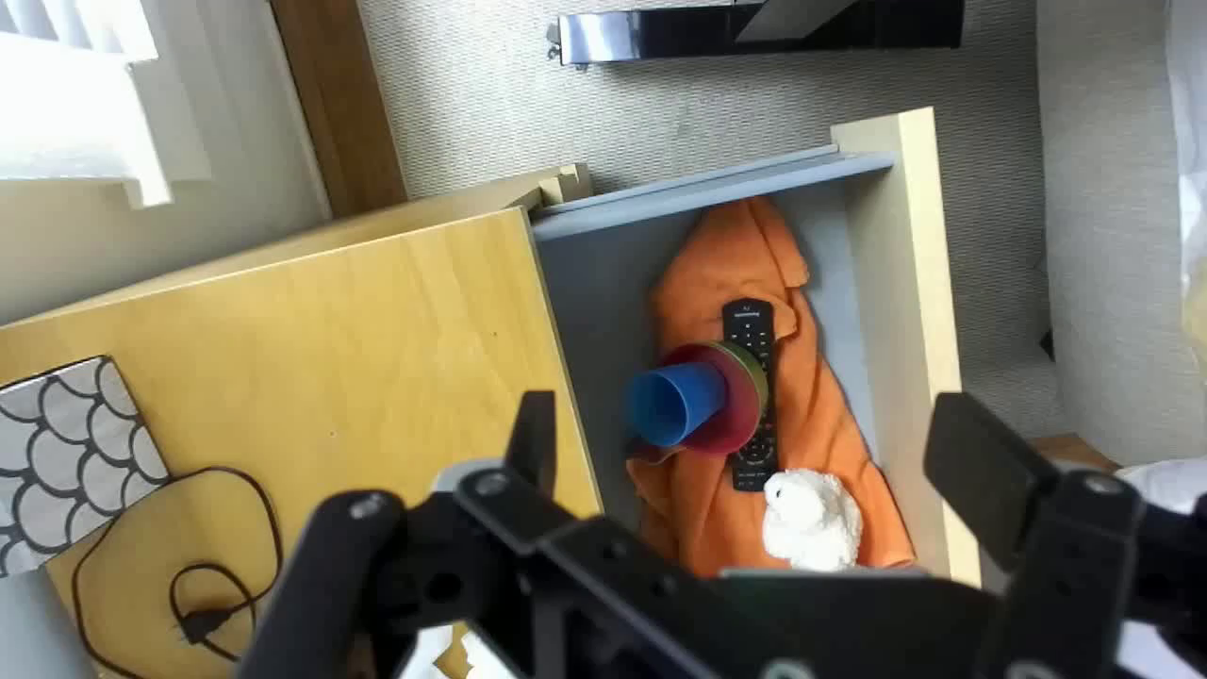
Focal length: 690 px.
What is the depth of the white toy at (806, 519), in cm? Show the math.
Actual size ≈ 10.2 cm
Edge pixels: (763, 517), (862, 523)
Apparent size = √((862 - 763)² + (523 - 517)²) = 99 px
Depth = focal length × actual size / apparent size = 690 × 10.2 / 99 = 71.1 cm
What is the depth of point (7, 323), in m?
0.602
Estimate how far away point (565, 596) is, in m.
0.091
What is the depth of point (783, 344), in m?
0.730
